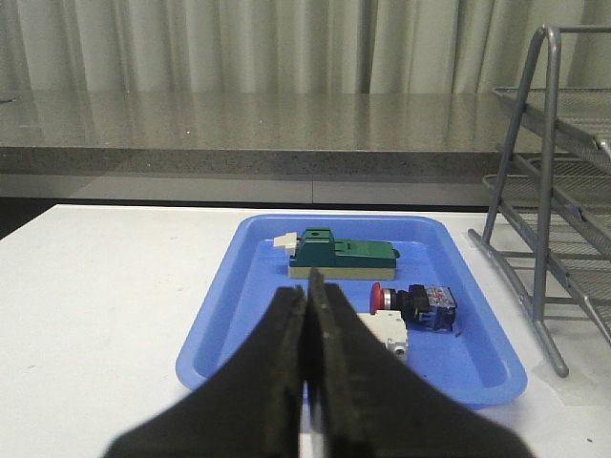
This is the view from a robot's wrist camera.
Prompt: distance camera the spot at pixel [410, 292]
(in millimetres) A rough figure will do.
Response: 444 mm

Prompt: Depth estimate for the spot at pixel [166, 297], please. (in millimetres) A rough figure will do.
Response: 500 mm

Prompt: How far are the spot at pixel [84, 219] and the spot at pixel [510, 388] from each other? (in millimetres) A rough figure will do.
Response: 601 mm

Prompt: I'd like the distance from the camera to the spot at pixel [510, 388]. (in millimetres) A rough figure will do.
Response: 330 mm

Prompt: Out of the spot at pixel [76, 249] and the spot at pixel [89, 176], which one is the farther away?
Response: the spot at pixel [89, 176]

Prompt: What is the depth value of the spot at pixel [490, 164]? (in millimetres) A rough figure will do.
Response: 688 mm

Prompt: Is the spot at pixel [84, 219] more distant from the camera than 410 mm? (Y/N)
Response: Y

